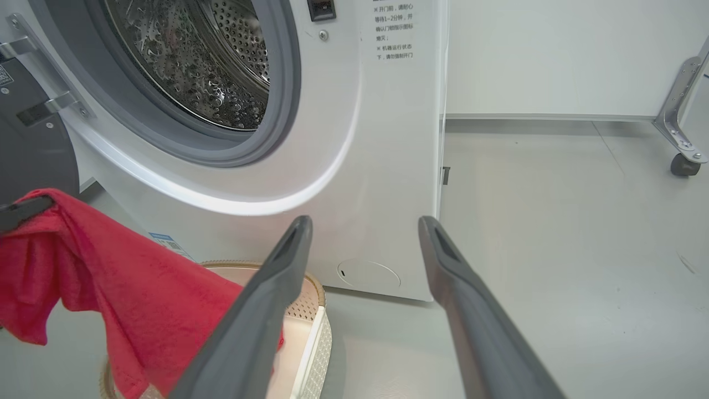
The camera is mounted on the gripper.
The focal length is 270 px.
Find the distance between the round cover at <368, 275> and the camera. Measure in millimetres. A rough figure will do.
In this image, the depth of the round cover at <368, 275> is roughly 454 mm.

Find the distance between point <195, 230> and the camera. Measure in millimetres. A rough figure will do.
In this image, the depth of point <195, 230> is roughly 488 mm.

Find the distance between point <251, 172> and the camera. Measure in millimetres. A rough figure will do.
In this image, the depth of point <251, 172> is roughly 373 mm.

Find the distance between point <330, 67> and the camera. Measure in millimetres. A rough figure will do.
In this image, the depth of point <330, 67> is roughly 250 mm.

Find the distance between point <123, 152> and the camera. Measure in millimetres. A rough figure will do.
In this image, the depth of point <123, 152> is roughly 417 mm.

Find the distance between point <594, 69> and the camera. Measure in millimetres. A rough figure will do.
In this image, the depth of point <594, 69> is roughly 642 mm.

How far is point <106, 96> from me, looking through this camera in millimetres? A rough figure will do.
Looking through the camera, point <106, 96> is about 348 mm away.

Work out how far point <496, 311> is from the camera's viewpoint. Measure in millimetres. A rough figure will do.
Point <496, 311> has a depth from the camera of 70 mm.

